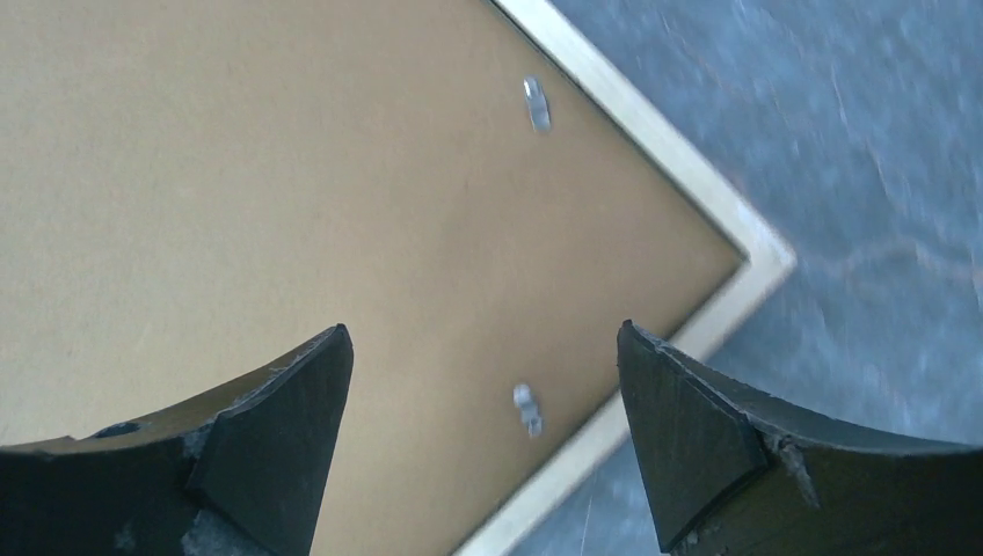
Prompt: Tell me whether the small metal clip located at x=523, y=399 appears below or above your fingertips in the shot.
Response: below

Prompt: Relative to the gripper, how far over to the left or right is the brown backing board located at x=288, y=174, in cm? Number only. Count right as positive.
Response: -9

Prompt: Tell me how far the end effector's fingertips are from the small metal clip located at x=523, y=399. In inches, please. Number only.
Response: 4

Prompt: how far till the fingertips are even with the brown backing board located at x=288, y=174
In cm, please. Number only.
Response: 9

